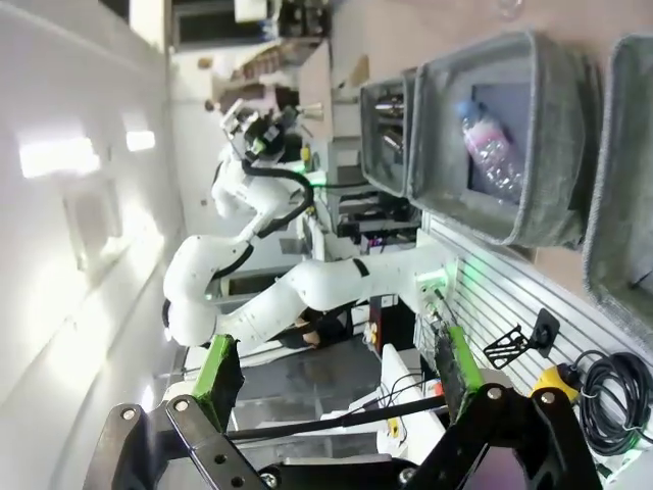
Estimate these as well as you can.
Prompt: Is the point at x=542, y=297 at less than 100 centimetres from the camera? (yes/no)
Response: Yes

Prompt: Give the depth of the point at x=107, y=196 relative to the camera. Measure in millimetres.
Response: 2908 millimetres

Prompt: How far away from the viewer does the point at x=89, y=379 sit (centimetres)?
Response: 219.6 centimetres

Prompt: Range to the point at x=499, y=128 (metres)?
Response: 0.463 metres

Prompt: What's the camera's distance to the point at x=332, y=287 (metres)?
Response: 0.891 metres

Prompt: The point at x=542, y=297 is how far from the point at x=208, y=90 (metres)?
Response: 5.737 metres

